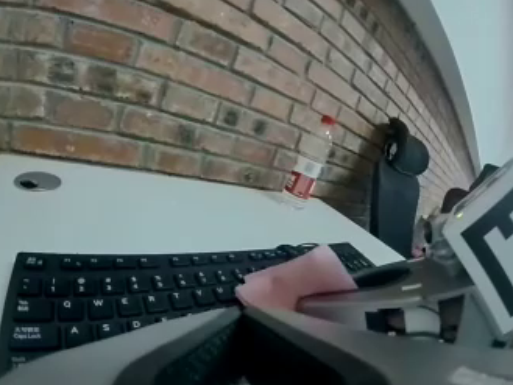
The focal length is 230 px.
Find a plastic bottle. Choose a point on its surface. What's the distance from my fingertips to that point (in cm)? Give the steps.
Where the fingertips would meet: at (250, 305), depth ≈ 11.0 cm
Plastic bottle: at (314, 145), depth ≈ 49.5 cm
Ahead = object depth - fingertip depth = 49.5 - 11.0 = 38.5 cm
Right of the fingertips ≈ 16.8 cm
Down from the fingertips ≈ -16.7 cm
Distance = sqrt(ahead^2 + right^2 + down^2) = sqrt(38.5^2 + 16.8^2 + (-16.7)^2) = 45.2 cm
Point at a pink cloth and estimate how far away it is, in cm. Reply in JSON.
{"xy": [314, 273], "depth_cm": 17.9}
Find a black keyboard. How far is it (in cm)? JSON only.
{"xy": [64, 300], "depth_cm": 12.8}
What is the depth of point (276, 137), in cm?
56.4
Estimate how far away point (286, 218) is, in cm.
47.4
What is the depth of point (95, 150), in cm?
38.7
